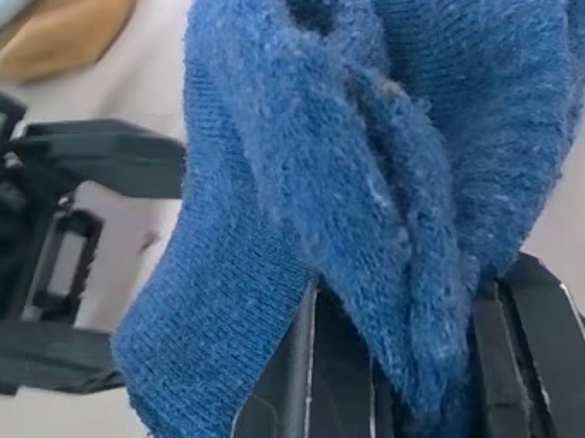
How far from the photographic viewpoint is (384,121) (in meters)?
0.074

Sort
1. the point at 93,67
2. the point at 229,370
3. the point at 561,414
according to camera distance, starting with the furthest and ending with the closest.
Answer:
the point at 93,67 > the point at 229,370 > the point at 561,414

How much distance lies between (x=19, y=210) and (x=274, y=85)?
14.8cm

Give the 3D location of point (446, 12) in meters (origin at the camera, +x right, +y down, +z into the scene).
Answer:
(0.022, -0.029, 0.093)

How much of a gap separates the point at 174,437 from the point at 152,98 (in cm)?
19.9

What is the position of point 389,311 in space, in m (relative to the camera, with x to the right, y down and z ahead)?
(0.009, 0.009, 0.064)

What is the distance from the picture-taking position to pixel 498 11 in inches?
3.44

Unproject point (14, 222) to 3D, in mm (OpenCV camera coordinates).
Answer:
(-78, 1, 198)

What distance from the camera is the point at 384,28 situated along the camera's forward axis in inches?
3.97

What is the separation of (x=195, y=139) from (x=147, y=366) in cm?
3.7

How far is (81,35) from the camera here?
1.028 ft

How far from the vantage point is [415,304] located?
64 millimetres

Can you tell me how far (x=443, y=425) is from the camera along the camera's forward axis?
6.4 centimetres

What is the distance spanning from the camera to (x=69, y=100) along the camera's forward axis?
0.305 m

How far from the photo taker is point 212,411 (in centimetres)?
10.4

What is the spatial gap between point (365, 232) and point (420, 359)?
13mm

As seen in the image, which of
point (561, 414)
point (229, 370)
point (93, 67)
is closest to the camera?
point (561, 414)

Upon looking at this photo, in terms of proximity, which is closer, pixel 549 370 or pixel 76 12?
pixel 549 370

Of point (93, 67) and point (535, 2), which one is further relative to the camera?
point (93, 67)

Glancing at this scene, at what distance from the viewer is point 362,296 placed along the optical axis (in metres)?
0.065

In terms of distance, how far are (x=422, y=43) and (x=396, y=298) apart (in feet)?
0.153

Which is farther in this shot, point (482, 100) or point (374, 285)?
point (482, 100)

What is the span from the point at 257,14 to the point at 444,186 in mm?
30
